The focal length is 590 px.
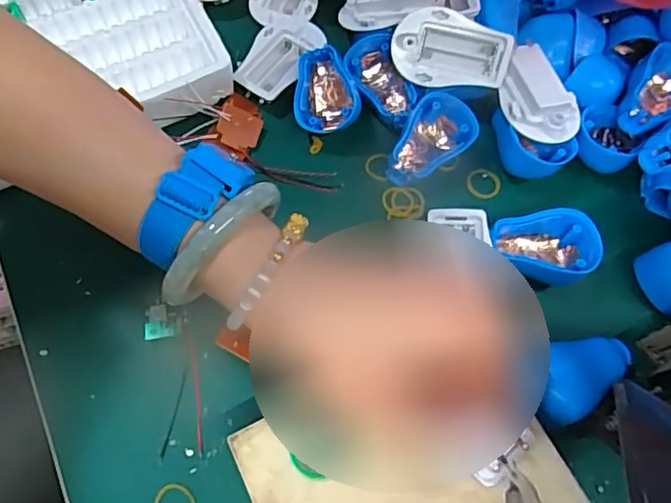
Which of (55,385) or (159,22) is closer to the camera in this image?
(55,385)

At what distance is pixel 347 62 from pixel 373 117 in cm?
4.5

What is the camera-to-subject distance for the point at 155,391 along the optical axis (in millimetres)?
352

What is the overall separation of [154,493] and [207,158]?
202 mm

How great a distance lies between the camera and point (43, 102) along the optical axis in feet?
0.772

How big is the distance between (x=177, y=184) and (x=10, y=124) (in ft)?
0.253

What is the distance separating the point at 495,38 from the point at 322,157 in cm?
14.6

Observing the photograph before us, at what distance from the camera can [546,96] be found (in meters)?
0.406

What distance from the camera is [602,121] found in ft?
1.411

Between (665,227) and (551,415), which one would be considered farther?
(665,227)

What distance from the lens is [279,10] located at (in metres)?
0.460

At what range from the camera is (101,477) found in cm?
33.2

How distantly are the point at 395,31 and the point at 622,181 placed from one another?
0.632 ft

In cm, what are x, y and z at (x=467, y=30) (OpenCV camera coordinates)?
(9.2, -15.5, 41.2)

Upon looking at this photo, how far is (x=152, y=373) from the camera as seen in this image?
1.163 ft

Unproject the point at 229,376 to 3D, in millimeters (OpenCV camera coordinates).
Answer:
(-65, 75, 359)

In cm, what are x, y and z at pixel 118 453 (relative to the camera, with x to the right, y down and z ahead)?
(-12.4, 11.5, 33.8)

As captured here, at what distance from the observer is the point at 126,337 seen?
0.360 m

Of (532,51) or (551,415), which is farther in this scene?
(532,51)

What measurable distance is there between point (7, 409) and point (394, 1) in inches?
18.62

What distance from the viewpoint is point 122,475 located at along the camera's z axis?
1.094 feet
